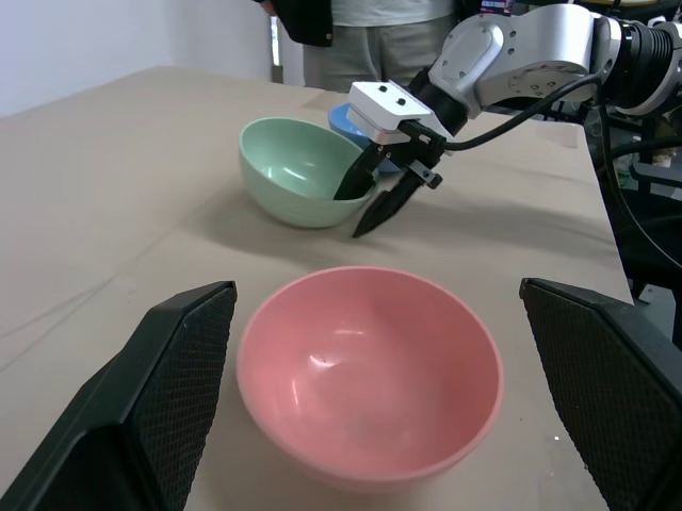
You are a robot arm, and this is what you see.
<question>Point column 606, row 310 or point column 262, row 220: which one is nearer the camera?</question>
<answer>point column 606, row 310</answer>
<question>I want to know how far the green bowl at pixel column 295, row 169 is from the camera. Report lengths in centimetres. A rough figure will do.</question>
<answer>42 centimetres</answer>
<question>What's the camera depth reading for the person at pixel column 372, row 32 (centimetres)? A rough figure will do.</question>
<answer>91 centimetres</answer>
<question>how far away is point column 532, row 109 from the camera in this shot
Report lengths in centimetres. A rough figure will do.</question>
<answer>32 centimetres</answer>
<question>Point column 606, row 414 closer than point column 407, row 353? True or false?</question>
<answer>true</answer>
